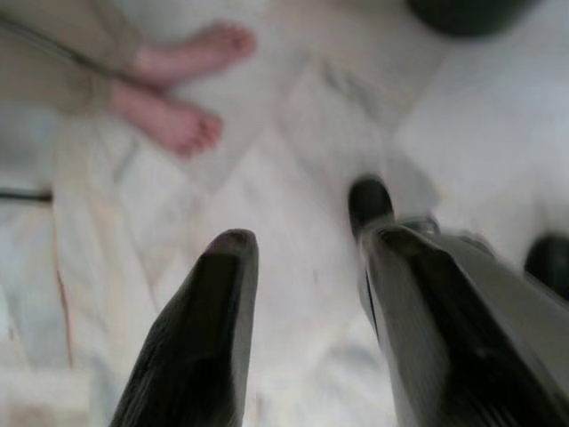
<question>Does the surface at column 36, row 310 or the surface at column 291, row 104 sit farther from the camera?</question>
<answer>The surface at column 36, row 310 is deeper.</answer>
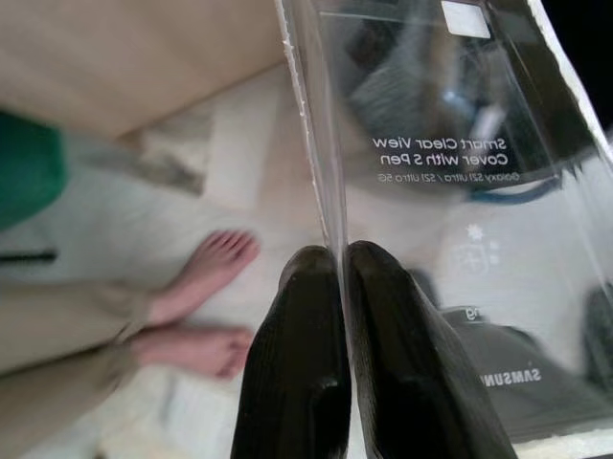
<question>Does the surface at column 170, row 240 or the surface at column 556, row 433 sit farther from the camera?</question>
<answer>The surface at column 170, row 240 is deeper.</answer>
